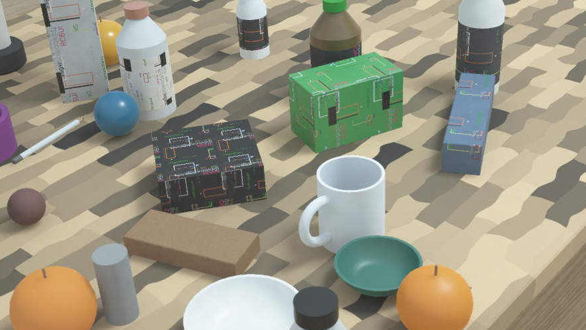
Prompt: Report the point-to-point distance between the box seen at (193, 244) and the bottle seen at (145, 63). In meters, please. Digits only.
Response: 0.318

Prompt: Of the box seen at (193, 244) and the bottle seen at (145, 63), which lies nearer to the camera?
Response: box

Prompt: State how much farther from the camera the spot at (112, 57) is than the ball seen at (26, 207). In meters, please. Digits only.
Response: 0.338

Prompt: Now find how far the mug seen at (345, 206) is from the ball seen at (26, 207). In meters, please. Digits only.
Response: 0.340

